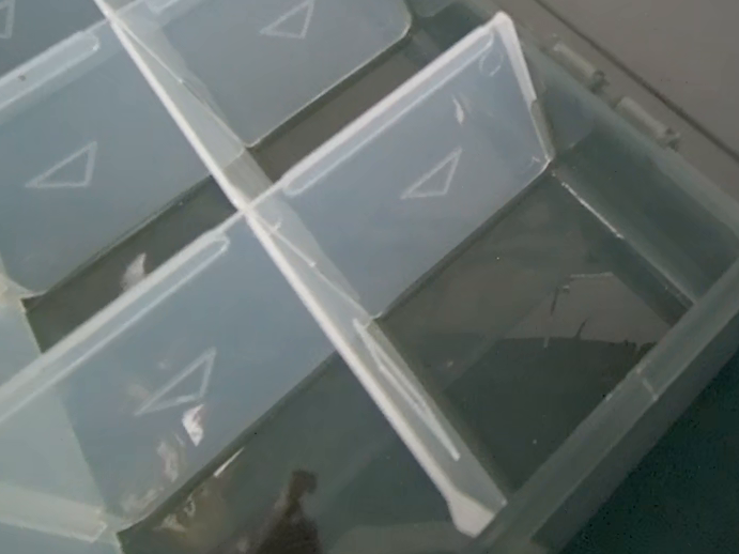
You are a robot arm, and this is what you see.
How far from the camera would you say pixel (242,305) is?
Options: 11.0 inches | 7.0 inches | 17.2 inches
7.0 inches
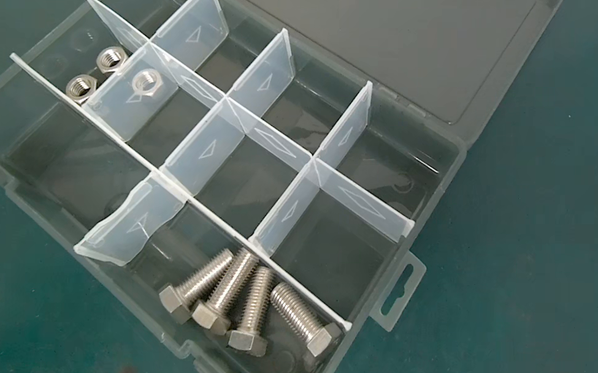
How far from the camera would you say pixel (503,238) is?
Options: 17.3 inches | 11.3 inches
11.3 inches
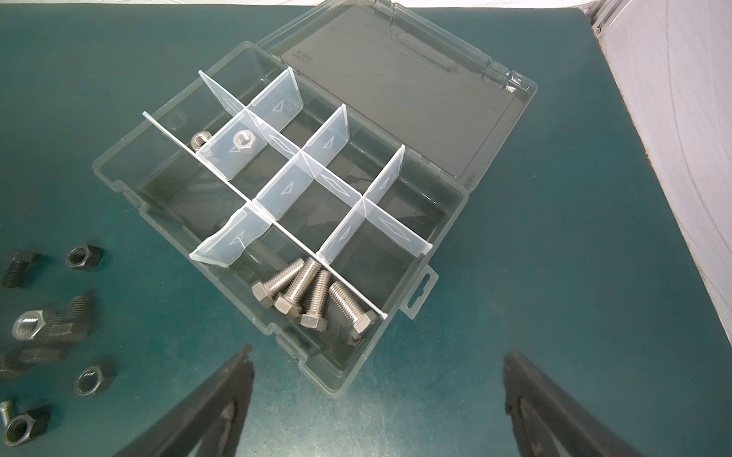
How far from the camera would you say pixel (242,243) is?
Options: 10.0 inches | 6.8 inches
10.0 inches
